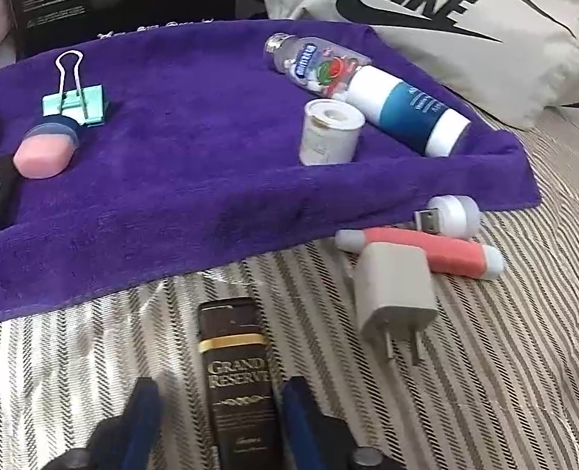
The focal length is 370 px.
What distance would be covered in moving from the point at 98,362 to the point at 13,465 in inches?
2.06

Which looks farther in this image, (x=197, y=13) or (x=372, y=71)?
(x=197, y=13)

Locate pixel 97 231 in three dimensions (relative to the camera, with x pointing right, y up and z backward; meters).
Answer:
(-0.065, 0.003, -0.115)

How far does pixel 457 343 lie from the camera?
143mm

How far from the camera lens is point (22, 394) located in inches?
3.98

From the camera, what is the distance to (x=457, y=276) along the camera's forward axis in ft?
0.552

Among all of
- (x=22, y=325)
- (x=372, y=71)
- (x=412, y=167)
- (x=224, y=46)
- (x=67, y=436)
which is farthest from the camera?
(x=224, y=46)

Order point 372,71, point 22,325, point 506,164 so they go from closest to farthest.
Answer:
point 22,325 → point 506,164 → point 372,71

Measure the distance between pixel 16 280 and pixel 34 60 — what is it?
0.684ft

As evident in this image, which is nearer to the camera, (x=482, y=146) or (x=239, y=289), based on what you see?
(x=239, y=289)

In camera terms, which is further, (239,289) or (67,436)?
(239,289)

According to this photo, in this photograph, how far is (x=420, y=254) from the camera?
0.456 ft

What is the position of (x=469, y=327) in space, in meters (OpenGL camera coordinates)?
(0.082, -0.037, -0.149)

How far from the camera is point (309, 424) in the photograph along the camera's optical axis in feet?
0.283

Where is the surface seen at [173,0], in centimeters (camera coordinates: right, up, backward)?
(-9.4, 22.4, -28.6)

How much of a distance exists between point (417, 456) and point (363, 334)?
0.167ft

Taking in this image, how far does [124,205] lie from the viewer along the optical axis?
11.8 centimetres

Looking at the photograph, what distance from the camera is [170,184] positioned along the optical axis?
174mm

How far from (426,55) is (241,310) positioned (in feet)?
0.945

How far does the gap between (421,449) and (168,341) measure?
0.102 meters

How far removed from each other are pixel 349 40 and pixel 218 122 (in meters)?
0.163

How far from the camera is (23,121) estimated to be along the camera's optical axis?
205 millimetres

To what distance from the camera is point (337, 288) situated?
0.152 m
